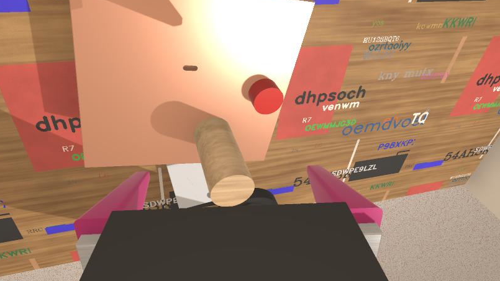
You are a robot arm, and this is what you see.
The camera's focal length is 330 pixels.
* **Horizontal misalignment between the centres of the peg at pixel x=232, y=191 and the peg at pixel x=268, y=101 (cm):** 5.5 cm
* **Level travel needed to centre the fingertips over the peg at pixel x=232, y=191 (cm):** 5.6 cm
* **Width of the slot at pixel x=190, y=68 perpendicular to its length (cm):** 0.4 cm
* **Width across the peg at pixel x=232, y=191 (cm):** 3.2 cm
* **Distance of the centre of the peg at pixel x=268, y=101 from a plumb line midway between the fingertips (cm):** 5.9 cm
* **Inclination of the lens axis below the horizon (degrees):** 46 degrees
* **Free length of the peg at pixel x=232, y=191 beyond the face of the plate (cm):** 6.8 cm
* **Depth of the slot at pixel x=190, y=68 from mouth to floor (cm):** 0.6 cm
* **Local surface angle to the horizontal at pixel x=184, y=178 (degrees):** 0 degrees
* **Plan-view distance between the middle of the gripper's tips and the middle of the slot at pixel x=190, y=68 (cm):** 0.8 cm
